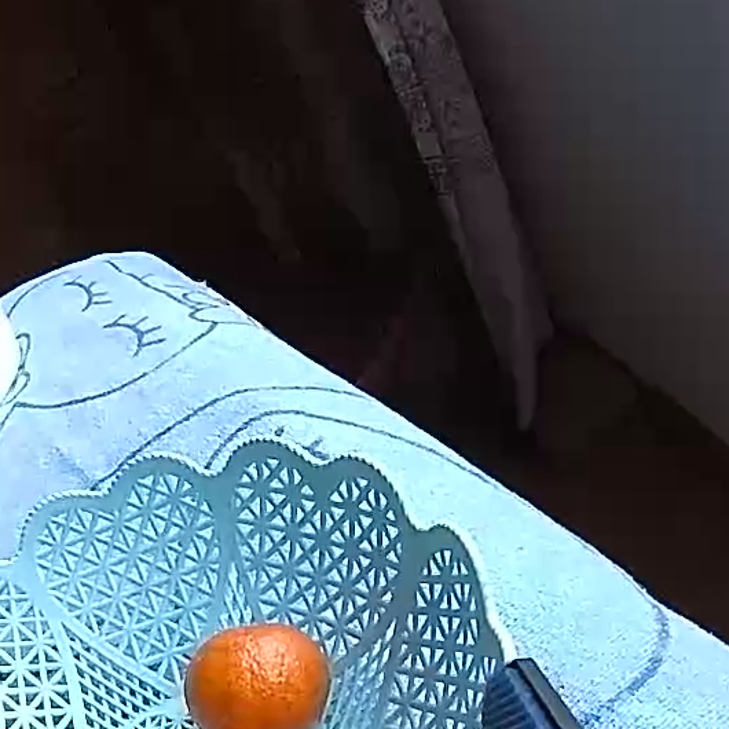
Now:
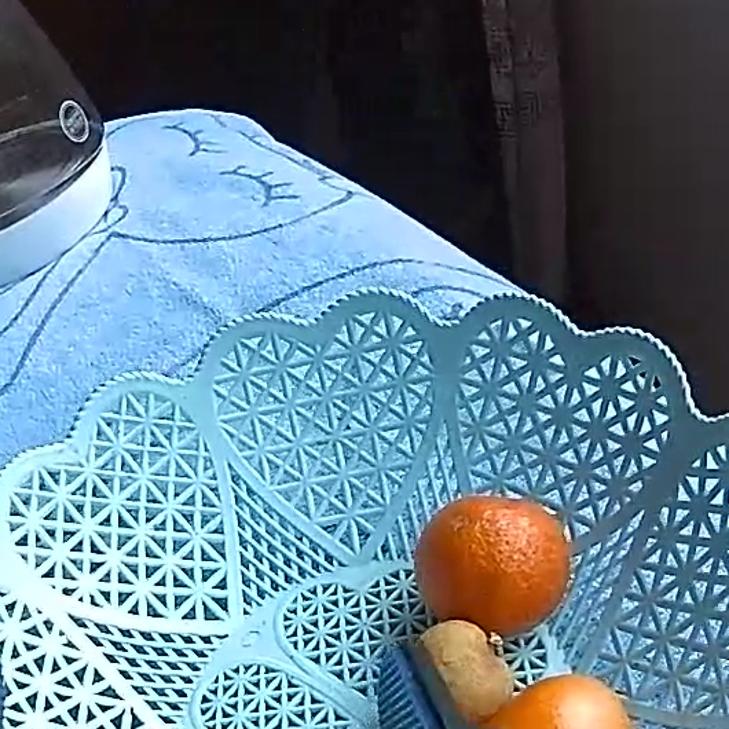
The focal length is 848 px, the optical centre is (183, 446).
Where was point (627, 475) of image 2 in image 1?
[379, 587]
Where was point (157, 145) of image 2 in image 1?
[58, 304]
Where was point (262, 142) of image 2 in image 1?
[152, 281]
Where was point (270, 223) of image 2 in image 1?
[137, 373]
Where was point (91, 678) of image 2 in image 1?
out of view
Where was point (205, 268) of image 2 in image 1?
[82, 429]
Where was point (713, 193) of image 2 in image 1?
[645, 201]
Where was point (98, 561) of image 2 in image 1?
out of view
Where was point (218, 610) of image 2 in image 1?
out of view
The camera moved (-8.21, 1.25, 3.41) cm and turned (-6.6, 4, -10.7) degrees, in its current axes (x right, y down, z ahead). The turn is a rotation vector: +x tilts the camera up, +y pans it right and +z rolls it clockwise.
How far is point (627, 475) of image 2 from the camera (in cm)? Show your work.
In image 1: (379, 587)
Lens distortion: too large to triangulate
Depth by eye ≈ 19.6 cm
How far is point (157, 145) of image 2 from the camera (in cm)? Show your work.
In image 1: (58, 304)
Lens distortion: too large to triangulate
Depth by eye ≈ 50.6 cm
